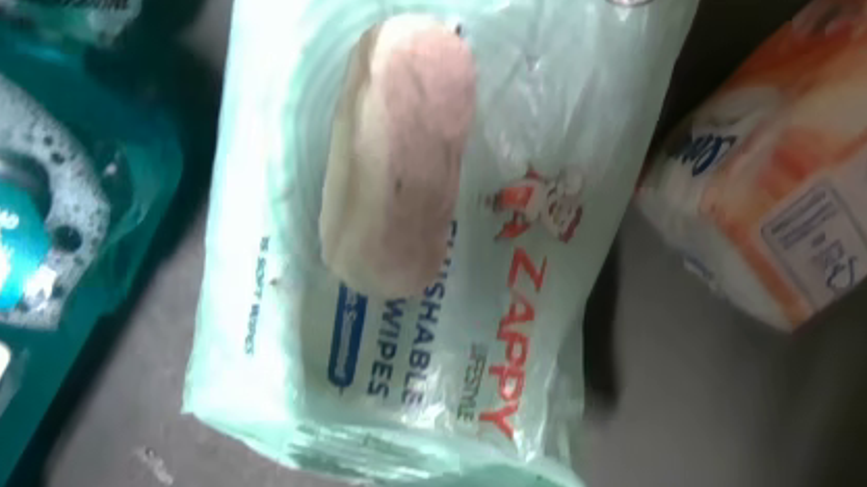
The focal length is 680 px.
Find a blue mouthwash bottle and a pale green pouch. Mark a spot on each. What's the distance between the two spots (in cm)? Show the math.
Blue mouthwash bottle: pixel (19, 146), depth: about 9.6 cm
Pale green pouch: pixel (408, 396), depth: about 11.1 cm
Gap across the image: about 6.6 cm
Depth gap = 11.1 - 9.6 = 1.5 cm
Total distance = sqrt(gap across the image^2 + depth gap^2) = sqrt(6.6^2 + 1.5^2) = 6.8 cm
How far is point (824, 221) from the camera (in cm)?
9.1
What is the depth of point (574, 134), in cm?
10.0
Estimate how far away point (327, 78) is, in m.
0.10
